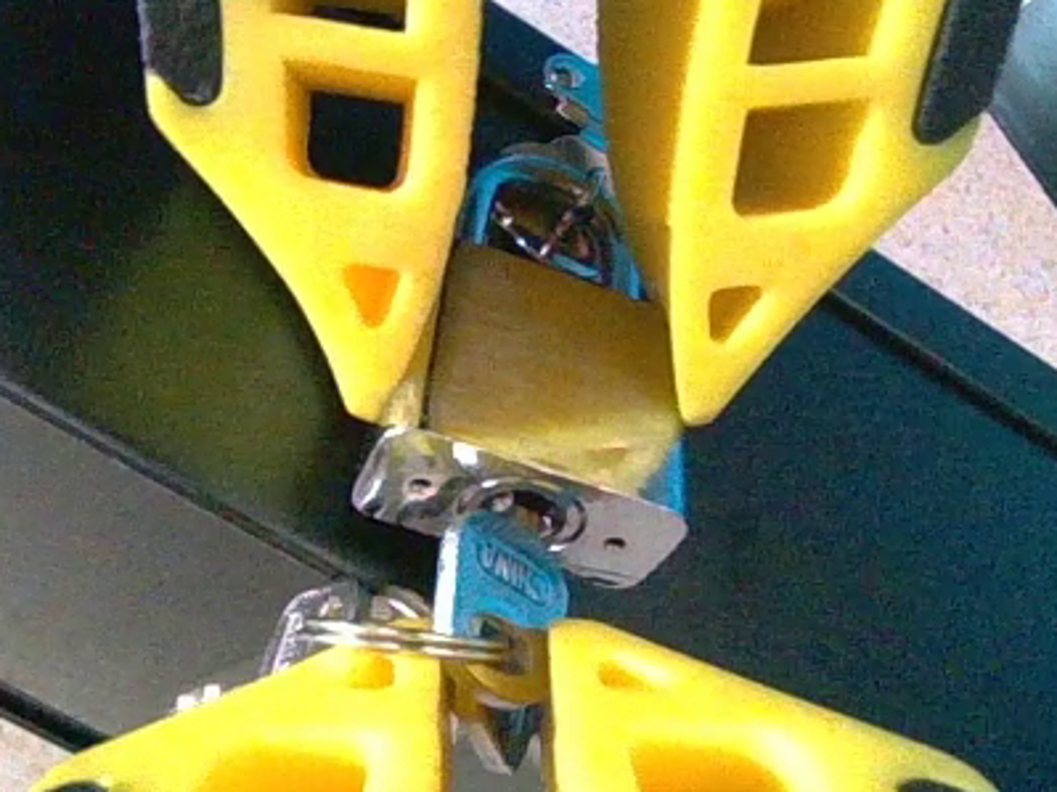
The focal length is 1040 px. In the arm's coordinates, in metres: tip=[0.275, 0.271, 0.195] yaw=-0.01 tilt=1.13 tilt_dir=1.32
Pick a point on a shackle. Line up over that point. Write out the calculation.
Shackle: pixel (544, 205)
Spot straight below the gripper: (496, 673)
Gap right in the picture ≈ 0.003 m
Gap up in the picture ≈ 0.051 m
Picture right, in the arm's axes = (cos(yaw), sin(yaw)) = (cos(-0.01), sin(-0.01)) = (1.000, -0.010)
Picture up, in the arm's axes = (-sin(yaw), cos(yaw)) = (0.010, 1.000)
Move = gap right × picture right + gap up × picture up = 0.003 × (1.000, -0.010) + 0.051 × (0.010, 1.000) = (0.004, 0.051) m
Goal = tip + move = (0.275, 0.271) + (0.004, 0.051) = (0.279, 0.322) m
Length of the move = √(0.004² + 0.051²) = 0.051 m
Lined up already (within 0.02 m)? 0.051 ≥ 0.02, so no
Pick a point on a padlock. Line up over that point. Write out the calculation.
Padlock: pixel (536, 337)
Spot straight below the gripper: (496, 673)
Gap right in the picture ≈ -0.001 m
Gap up in the picture ≈ 0.029 m
Picture right, in the arm's axes = (cos(yaw), sin(yaw)) = (cos(-0.01), sin(-0.01)) = (1.000, -0.010)
Picture up, in the arm's axes = (-sin(yaw), cos(yaw)) = (0.010, 1.000)
Move = gap right × picture right + gap up × picture up = -0.001 × (1.000, -0.010) + 0.029 × (0.010, 1.000) = (-0.001, 0.029) m
Goal = tip + move = (0.275, 0.271) + (-0.001, 0.029) = (0.274, 0.300) m
Length of the move = √((-0.001)² + 0.029²) = 0.029 m
Lined up already (within 0.02 m)? 0.029 ≥ 0.02, so no
